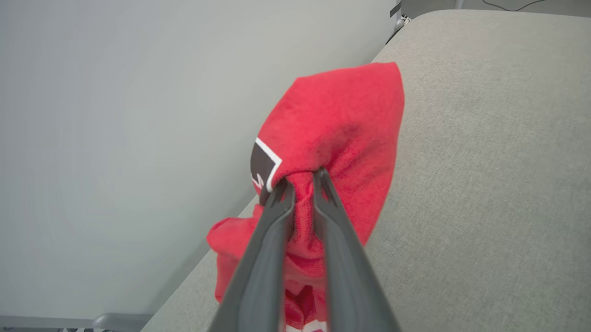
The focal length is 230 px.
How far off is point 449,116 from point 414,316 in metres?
0.257

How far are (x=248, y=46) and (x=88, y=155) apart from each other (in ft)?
1.015

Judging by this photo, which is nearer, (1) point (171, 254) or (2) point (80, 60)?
(2) point (80, 60)

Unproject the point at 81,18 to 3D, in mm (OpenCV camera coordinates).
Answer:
(-247, -163, 245)

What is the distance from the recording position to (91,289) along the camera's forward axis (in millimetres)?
408

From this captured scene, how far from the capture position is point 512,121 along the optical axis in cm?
28.1

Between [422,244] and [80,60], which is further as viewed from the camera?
[80,60]

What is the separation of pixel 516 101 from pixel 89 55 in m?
0.563

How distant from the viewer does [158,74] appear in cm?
33.1

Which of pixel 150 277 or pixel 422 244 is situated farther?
pixel 150 277

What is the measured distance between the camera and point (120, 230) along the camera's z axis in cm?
39.9

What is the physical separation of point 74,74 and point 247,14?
0.880 feet

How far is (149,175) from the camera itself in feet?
1.290

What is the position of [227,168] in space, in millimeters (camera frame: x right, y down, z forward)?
(-149, 22, 504)

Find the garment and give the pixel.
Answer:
(341, 120)

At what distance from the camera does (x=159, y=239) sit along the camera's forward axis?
45.0 cm

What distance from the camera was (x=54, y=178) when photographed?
0.296 metres

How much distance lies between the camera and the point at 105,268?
1.345 ft
